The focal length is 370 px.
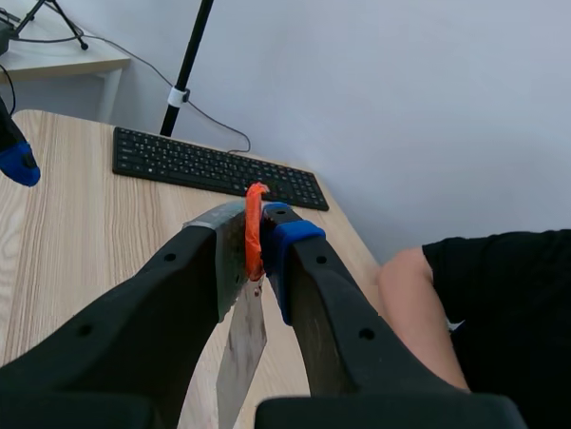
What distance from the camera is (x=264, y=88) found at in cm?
84.9

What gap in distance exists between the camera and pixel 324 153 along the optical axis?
86.4 cm

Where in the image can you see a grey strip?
[240, 342]

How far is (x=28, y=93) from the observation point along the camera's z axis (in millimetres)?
882

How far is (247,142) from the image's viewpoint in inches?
36.35

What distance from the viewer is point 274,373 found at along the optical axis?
0.43 meters

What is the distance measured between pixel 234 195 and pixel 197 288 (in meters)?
0.58

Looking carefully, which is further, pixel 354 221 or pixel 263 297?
pixel 354 221

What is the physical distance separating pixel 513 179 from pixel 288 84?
0.51 metres

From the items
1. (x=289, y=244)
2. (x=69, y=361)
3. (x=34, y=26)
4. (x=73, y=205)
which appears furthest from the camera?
(x=34, y=26)

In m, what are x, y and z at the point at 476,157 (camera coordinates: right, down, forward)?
(0.390, -0.116, 0.745)

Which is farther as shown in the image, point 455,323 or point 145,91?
point 145,91

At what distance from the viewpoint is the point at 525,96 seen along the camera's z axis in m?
0.67

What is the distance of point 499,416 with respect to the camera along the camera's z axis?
0.139 feet

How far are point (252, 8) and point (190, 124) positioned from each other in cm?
32.3

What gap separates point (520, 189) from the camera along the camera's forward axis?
738mm

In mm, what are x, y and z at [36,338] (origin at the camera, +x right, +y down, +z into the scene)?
(-231, 115, 347)

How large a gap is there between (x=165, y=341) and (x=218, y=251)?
30 millimetres
